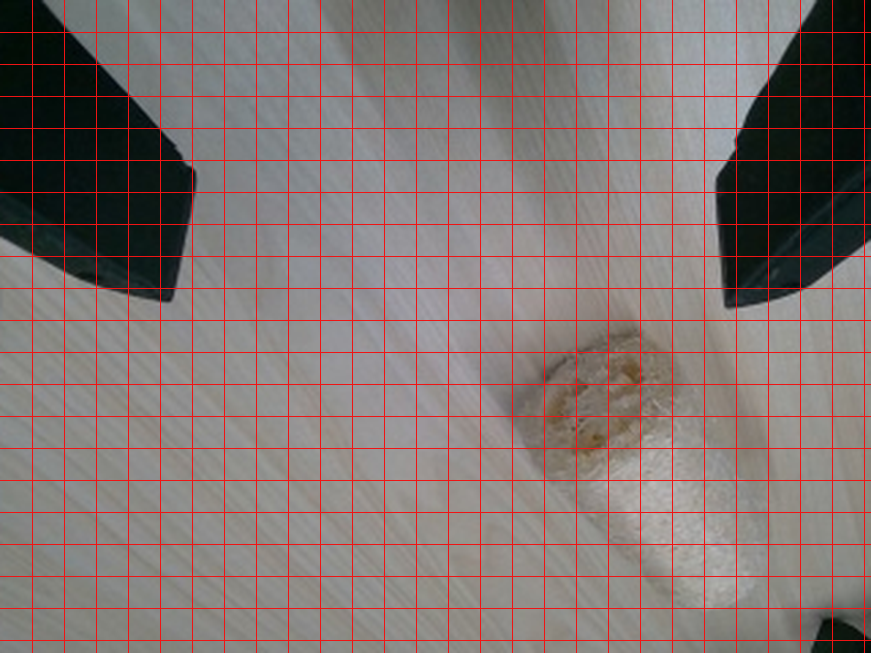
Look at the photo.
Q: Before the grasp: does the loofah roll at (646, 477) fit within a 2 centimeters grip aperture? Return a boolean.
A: false
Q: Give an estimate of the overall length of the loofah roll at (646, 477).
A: The overall length of the loofah roll at (646, 477) works out to 8.5 centimeters.
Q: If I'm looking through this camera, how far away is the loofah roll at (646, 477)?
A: The loofah roll at (646, 477) has a depth from the camera of 14.8 centimeters.
